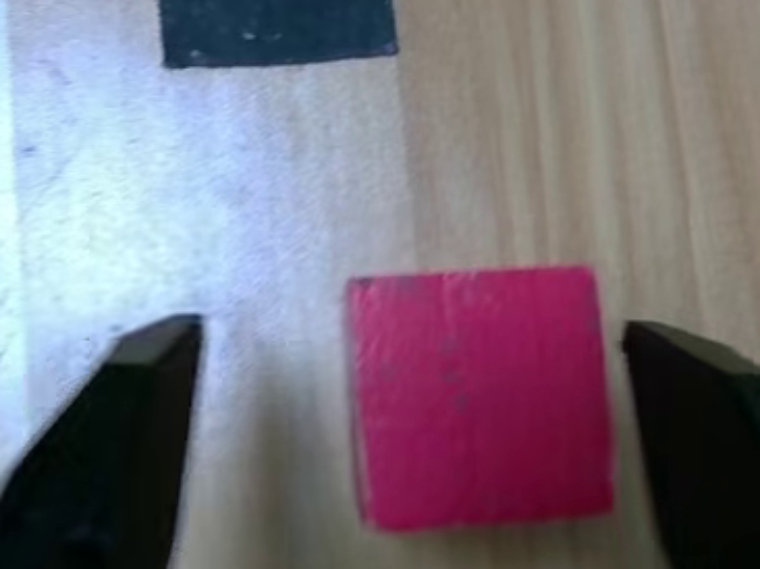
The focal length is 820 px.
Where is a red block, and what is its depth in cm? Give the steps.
Location: (482, 391)
Edges: (473, 273), (489, 524)
Apparent span = √((489 − 473)² + (524 − 273)²) = 252 px
True span ≈ 3.8 cm
Distance from the camera = focal length × true span / apparent span = 820 × 3.8 / 252 = 12.4 cm
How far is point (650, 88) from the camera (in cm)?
17.3
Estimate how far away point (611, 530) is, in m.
0.163
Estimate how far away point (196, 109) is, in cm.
17.0
